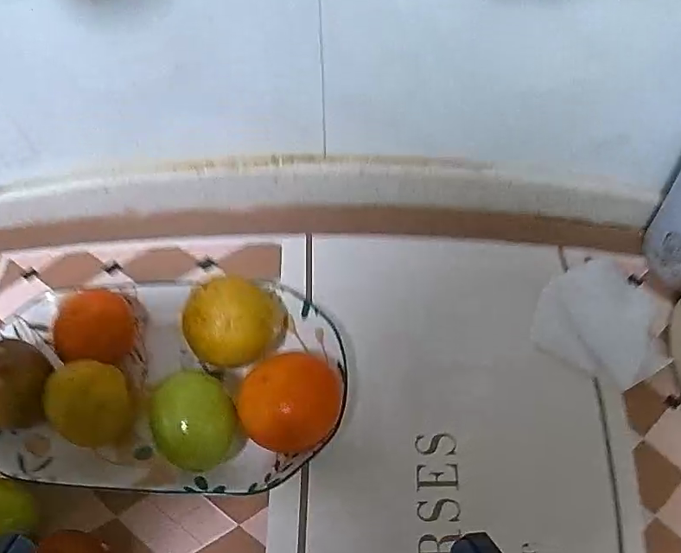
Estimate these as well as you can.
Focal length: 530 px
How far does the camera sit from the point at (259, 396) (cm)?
The camera is 29.5 cm from the point at (259, 396).
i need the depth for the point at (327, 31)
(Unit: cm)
34.8 cm from the camera.
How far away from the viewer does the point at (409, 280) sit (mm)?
422 mm or so.
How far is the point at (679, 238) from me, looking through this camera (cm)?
I'd estimate 40.8 cm.
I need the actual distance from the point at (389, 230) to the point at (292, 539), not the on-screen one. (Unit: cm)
Approximately 26.3 cm.
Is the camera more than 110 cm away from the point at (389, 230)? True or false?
False.
